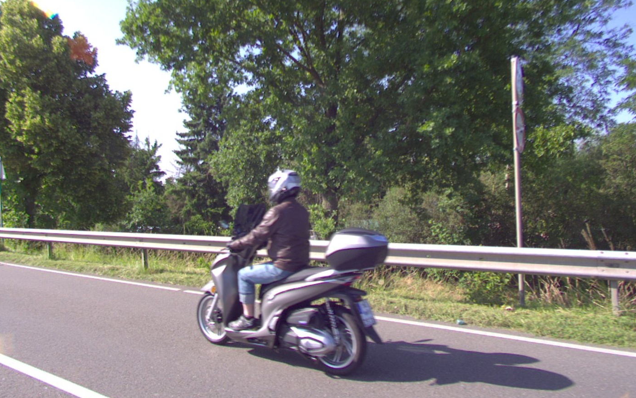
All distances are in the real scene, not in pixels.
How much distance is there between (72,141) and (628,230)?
1783cm

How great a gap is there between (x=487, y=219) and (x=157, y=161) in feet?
114

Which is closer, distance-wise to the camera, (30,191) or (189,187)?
(30,191)

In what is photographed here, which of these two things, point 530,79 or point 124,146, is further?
point 124,146

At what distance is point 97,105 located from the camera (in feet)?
57.8

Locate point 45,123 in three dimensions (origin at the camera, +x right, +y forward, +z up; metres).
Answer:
(-9.66, 15.21, 2.60)

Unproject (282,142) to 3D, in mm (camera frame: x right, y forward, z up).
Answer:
(-907, 11468, 1386)

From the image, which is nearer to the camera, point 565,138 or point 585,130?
point 565,138

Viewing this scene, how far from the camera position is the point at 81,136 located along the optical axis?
664 inches

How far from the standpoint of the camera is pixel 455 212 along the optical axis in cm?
1670

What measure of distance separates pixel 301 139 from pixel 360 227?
274 inches

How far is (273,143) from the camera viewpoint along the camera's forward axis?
12170 millimetres

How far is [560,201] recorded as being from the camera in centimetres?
1590

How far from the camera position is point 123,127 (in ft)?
64.4

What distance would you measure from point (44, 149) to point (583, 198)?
18093 millimetres

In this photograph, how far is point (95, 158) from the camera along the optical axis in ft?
60.5

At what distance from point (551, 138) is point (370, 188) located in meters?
8.62

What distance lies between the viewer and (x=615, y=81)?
15.4 meters

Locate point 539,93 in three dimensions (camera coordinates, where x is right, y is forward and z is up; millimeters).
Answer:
(4381, 9565, 2052)

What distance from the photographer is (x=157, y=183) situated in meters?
43.4

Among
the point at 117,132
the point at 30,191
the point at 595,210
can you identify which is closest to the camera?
the point at 595,210

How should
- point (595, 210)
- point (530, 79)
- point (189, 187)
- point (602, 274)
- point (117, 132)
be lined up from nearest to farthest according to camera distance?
point (602, 274)
point (530, 79)
point (595, 210)
point (117, 132)
point (189, 187)

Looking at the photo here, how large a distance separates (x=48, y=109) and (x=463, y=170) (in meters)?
14.3
